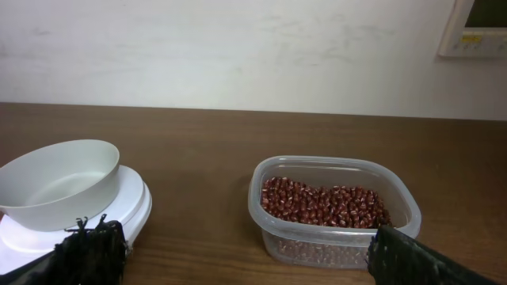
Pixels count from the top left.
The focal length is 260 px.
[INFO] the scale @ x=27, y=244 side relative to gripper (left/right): left
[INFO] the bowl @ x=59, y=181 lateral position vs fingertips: 24.2 cm to the left
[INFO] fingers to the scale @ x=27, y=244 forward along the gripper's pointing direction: 11.0 cm
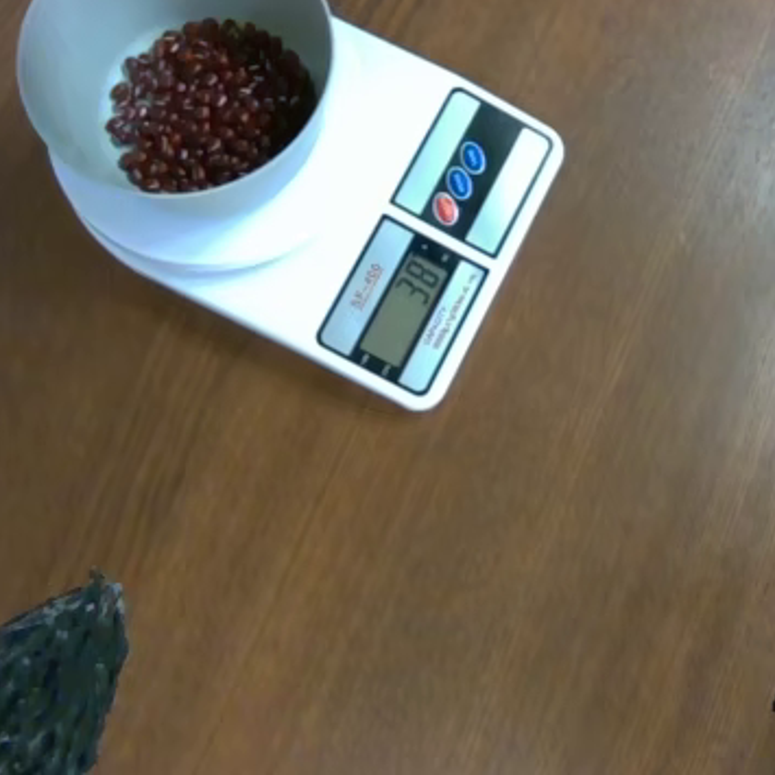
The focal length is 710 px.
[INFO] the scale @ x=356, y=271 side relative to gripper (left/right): left
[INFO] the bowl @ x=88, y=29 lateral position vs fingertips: 15.6 cm to the left
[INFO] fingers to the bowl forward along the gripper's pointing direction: 25.5 cm
